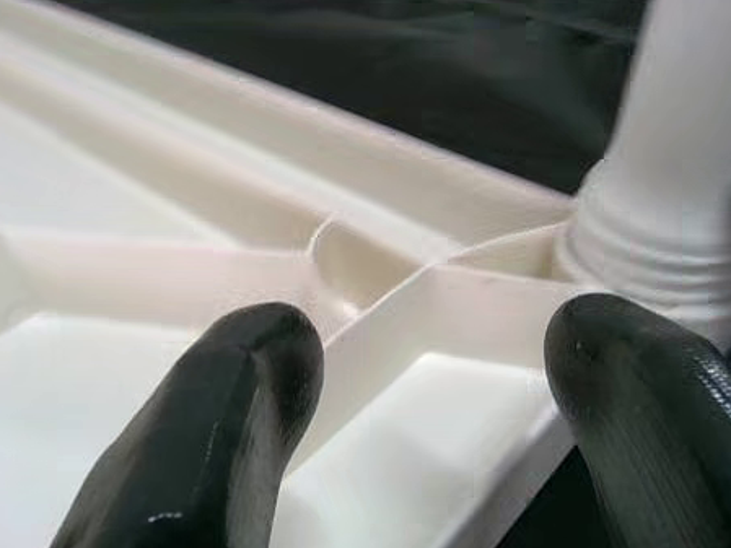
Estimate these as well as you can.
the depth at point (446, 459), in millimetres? ~145 millimetres
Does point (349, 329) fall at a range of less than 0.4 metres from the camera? yes
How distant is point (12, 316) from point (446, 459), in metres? ~0.130 metres
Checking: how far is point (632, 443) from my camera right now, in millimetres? ~74 millimetres
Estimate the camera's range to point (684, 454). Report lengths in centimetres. ~6.3 centimetres
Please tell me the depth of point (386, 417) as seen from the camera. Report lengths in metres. ~0.158 metres
